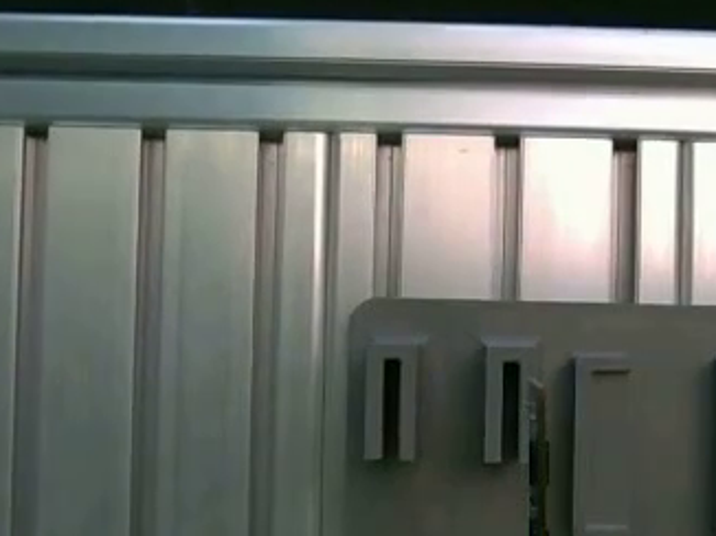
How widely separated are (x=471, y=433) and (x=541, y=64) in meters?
0.124

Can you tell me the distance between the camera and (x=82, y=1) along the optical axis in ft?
3.790

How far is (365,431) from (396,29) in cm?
13.3

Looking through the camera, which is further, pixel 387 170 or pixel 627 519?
pixel 387 170

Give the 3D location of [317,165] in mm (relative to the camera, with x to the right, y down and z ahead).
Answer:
(-13, -34, 297)

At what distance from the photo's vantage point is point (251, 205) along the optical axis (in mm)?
298

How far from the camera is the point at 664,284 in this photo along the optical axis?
0.279 metres

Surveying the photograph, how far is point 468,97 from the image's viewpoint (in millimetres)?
292

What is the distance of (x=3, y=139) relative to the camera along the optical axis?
1.016 ft

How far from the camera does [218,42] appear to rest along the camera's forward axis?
0.302 meters

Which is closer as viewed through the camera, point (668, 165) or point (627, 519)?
point (627, 519)

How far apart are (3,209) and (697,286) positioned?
0.760 feet

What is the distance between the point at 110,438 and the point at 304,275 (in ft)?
0.273

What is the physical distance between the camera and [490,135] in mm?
291

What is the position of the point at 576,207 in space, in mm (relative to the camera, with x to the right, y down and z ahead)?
(73, -20, 285)

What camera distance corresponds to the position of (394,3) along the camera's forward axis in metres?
1.112

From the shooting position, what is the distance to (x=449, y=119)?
0.959ft

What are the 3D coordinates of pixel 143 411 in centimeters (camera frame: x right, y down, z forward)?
(-7.0, 4.8, 29.7)

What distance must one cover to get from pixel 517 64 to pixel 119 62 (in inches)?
5.23

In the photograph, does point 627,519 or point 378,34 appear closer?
point 627,519

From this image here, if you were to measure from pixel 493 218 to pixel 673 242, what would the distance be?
0.199ft
